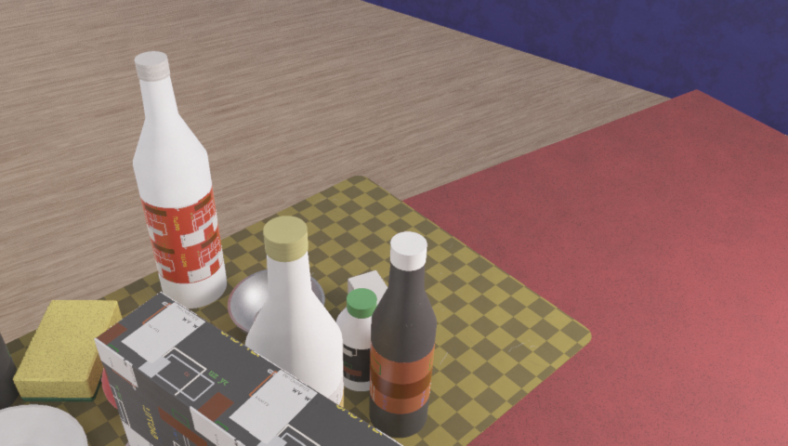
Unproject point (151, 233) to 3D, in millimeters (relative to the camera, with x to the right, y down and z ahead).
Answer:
(-265, 12, 789)

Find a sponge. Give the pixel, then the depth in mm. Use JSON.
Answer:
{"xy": [66, 352], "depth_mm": 744}

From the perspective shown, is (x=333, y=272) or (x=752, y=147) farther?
(x=752, y=147)

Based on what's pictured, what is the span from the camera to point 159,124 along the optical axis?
2.342 ft

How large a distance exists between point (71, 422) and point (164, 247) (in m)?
0.20

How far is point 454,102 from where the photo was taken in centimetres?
275.9

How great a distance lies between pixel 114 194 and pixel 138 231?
214 mm

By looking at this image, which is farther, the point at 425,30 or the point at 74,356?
the point at 425,30

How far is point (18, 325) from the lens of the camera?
1.81 m

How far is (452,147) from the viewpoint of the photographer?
2.52m

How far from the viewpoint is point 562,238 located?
3.190ft

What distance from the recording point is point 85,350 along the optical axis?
0.75m

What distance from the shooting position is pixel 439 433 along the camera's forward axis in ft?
2.38

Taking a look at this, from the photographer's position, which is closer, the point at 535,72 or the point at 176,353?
the point at 176,353

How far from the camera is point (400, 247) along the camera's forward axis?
592 millimetres

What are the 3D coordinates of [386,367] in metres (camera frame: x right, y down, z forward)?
(-0.007, 0.132, 0.657)

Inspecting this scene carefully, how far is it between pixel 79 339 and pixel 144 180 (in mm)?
183

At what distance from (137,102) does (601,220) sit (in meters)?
2.13
